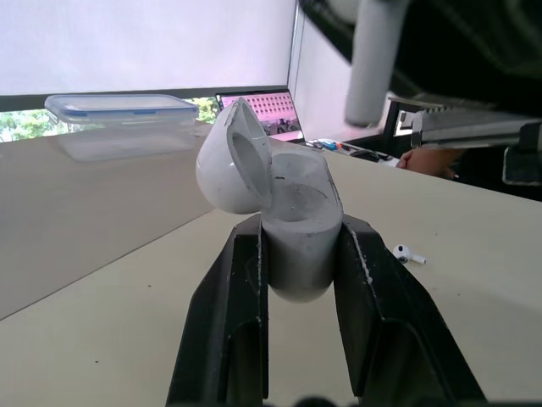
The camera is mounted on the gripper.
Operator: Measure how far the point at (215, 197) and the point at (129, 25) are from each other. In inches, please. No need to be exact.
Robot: I'd say 34 in.
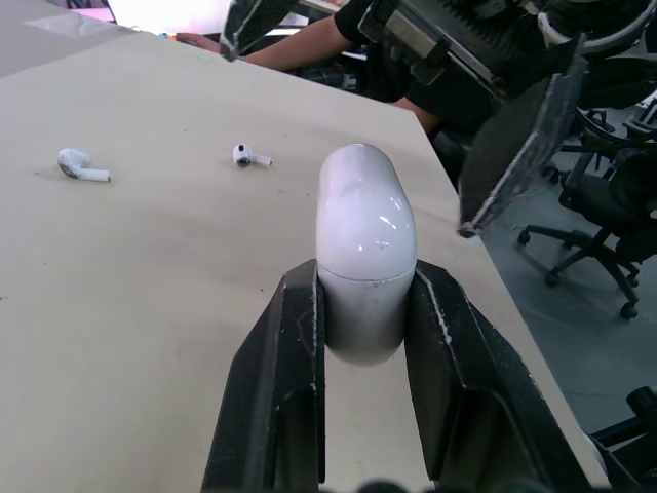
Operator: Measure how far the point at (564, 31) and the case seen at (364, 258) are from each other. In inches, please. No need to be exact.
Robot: I'd say 4 in.
